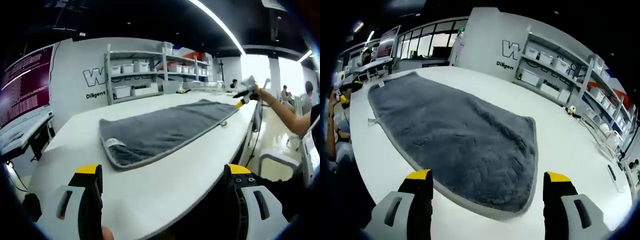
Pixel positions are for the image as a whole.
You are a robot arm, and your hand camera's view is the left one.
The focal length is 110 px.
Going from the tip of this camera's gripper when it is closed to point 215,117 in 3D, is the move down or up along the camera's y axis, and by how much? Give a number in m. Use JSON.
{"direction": "up", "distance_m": 0.062}

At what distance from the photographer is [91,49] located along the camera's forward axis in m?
1.866

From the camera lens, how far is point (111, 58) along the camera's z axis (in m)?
2.197

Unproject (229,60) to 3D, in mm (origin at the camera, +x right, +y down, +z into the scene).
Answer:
(3839, -3374, 4496)

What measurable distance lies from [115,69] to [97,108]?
43.41 inches

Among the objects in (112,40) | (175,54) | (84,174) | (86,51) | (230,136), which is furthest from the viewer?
(175,54)

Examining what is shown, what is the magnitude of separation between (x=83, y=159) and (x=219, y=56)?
7026 mm

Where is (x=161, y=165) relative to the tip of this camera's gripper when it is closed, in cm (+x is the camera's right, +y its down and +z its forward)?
(0.1, 3.5, 6.0)

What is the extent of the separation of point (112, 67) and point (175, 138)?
7.972ft

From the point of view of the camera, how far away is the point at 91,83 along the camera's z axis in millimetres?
2152

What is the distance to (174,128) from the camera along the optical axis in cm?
32.9

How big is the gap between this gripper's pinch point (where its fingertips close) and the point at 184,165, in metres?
0.076

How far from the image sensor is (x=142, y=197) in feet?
0.394

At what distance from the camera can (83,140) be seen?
0.968 feet

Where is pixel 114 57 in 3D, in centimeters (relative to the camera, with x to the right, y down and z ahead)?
(-123.4, -160.4, 221.5)

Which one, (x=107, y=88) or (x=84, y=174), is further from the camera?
(x=107, y=88)

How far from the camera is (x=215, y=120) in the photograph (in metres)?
0.371

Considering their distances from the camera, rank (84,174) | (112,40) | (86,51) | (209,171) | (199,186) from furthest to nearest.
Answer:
(112,40) > (86,51) > (209,171) > (199,186) > (84,174)

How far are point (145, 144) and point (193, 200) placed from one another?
0.171m

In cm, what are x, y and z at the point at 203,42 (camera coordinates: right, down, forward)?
(174.3, -325.0, 340.9)

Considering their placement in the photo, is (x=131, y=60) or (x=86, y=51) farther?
(x=131, y=60)

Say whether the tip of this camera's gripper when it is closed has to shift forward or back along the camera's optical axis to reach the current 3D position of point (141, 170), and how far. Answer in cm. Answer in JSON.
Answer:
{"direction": "forward", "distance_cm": 5.1}

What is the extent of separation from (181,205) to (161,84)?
3288mm

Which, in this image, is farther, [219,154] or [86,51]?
[86,51]

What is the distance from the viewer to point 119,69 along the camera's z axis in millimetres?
2127

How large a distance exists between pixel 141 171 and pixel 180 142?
4.54 inches

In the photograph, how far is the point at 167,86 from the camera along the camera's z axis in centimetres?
257.7
